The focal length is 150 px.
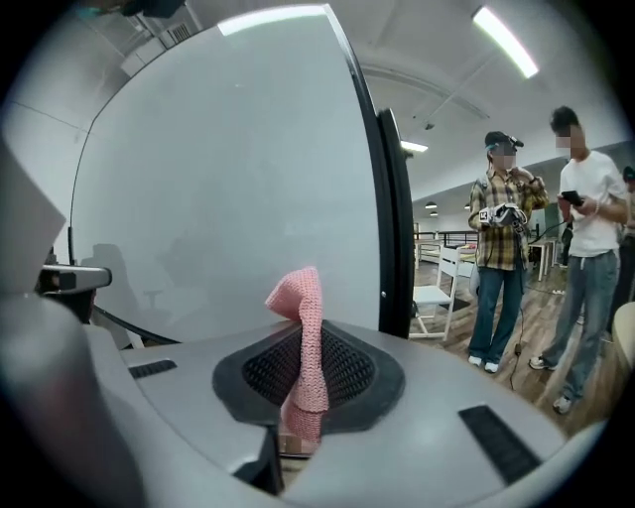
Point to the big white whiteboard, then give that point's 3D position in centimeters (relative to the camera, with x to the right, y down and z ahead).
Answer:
(217, 179), at (-13.6, -9.6, 17.0)

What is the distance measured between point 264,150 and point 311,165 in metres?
0.066

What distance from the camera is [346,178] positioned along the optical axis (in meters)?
0.172

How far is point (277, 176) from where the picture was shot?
0.562 ft

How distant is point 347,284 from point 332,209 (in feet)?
0.310

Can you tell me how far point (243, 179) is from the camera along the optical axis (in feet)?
0.562

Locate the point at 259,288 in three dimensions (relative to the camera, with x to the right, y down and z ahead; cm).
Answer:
(-7.8, 5.1, 18.9)

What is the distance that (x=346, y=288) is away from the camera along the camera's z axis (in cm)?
18.6

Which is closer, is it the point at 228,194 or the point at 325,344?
the point at 325,344

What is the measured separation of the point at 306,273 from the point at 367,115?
215mm

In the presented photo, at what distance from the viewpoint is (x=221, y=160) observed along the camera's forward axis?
0.550 ft

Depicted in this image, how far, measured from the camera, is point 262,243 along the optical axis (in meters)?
0.180

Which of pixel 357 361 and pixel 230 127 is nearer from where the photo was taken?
pixel 357 361

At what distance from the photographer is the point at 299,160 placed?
0.169 m

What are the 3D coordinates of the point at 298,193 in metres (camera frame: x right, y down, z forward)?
(-0.024, -0.068, 0.174)

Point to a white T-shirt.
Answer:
(585, 248)

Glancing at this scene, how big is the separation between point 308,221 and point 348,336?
13.3 centimetres

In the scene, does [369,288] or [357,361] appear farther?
[369,288]

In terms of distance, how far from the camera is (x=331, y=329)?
0.090m

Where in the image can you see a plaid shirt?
(506, 248)
